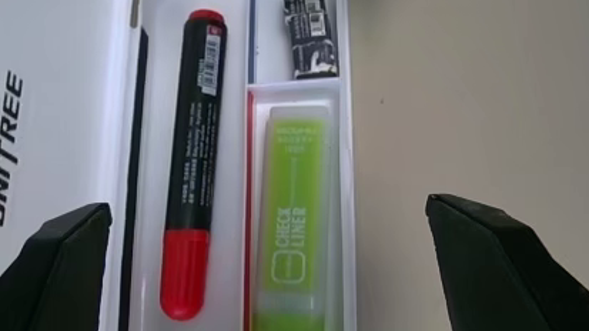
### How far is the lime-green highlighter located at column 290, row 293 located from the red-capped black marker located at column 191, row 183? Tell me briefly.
Just about 0.055 metres.

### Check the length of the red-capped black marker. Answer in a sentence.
That's around 0.126 metres.

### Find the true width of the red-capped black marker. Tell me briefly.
Something like 0.017 metres.

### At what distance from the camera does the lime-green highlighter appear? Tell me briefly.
Estimated at 0.198 metres.

